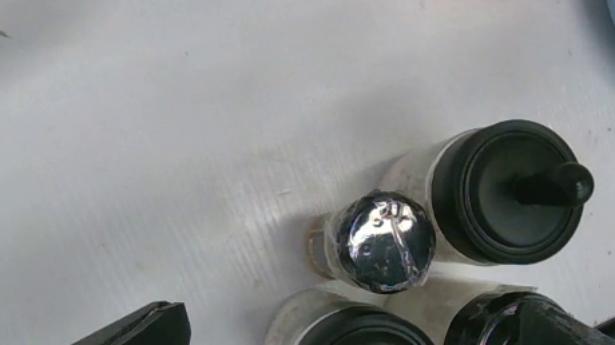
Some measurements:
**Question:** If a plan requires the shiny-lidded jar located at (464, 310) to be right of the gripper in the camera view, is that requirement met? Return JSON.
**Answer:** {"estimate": "yes"}

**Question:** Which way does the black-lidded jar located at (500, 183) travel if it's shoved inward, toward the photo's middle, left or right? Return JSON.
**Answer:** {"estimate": "left"}

